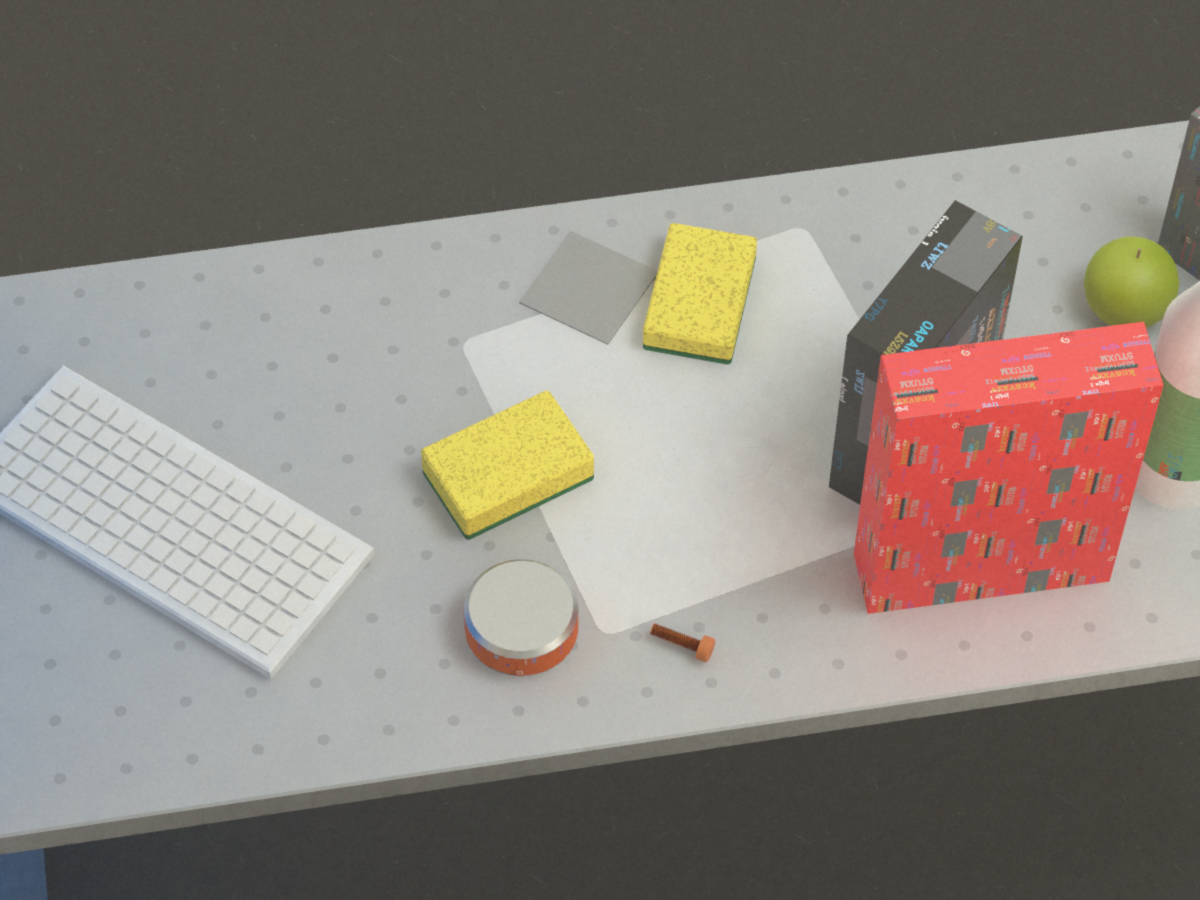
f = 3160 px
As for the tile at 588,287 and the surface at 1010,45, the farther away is the surface at 1010,45.
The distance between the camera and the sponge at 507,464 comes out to 240 cm.
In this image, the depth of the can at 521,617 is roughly 232 cm.
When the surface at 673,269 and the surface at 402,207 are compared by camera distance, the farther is the surface at 402,207.
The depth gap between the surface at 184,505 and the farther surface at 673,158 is 98 cm.
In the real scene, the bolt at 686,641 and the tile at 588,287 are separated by 34 cm, point to point.
